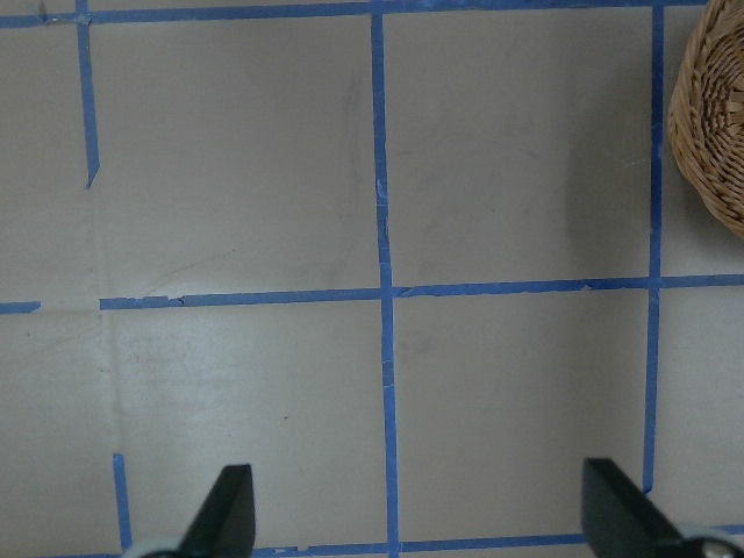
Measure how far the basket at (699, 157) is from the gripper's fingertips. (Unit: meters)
about 0.353 m
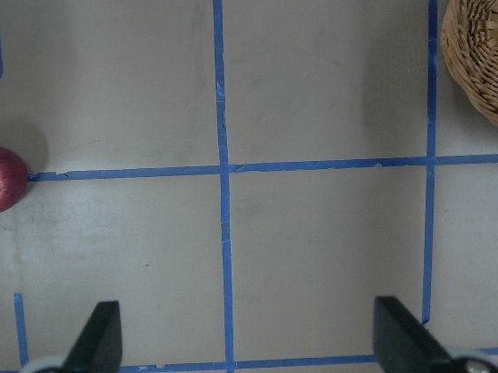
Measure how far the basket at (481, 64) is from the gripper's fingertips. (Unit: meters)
about 0.429 m
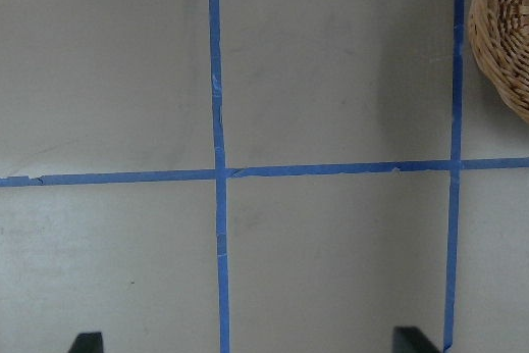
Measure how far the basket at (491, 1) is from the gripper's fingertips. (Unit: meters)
about 0.370 m
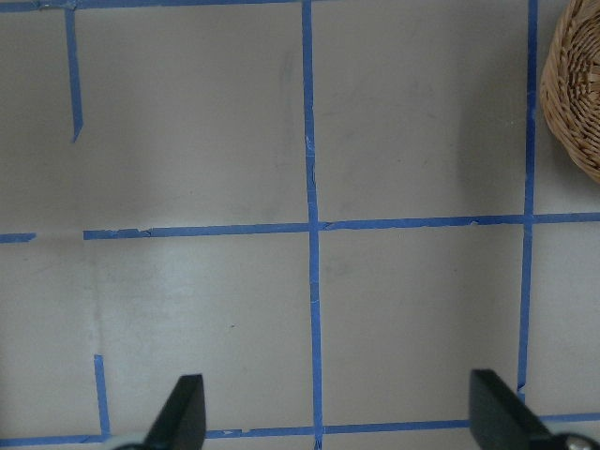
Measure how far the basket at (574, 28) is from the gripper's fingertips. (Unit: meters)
about 0.402 m
